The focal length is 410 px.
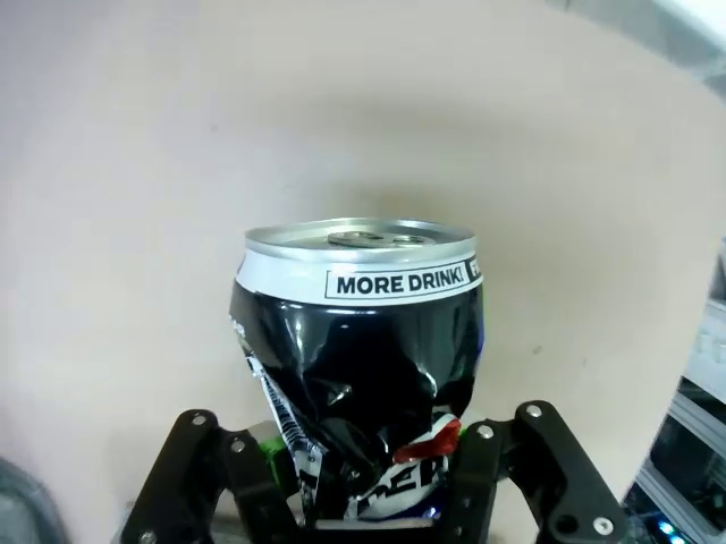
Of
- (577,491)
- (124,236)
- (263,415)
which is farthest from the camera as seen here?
(263,415)

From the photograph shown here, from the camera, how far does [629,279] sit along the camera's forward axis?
0.648 feet

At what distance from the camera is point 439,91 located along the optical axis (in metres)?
0.171

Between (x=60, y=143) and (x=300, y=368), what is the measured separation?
0.629ft

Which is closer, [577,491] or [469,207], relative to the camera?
[577,491]

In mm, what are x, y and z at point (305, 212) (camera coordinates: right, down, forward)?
(-26, -31, 184)

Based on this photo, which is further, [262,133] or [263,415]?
[263,415]

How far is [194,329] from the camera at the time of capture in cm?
19.7

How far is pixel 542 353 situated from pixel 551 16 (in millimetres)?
178

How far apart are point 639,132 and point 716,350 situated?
1311 millimetres

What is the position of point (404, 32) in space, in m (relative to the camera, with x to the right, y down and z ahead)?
(0.019, -0.113, 0.163)

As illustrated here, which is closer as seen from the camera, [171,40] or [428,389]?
[428,389]

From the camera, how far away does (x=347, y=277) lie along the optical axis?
0.087 metres

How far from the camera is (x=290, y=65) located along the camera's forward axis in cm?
16.6

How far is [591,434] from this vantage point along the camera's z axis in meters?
0.222

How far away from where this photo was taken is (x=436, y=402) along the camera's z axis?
94 millimetres

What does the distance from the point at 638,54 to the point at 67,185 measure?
318mm

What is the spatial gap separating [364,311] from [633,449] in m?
0.262

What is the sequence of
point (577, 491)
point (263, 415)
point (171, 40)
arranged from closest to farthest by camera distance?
point (577, 491) < point (171, 40) < point (263, 415)

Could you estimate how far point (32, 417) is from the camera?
210 mm

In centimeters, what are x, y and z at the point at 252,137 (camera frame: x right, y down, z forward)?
(-5.0, -6.4, 17.4)

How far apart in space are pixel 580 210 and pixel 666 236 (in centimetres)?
6.7

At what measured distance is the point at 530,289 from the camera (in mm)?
197
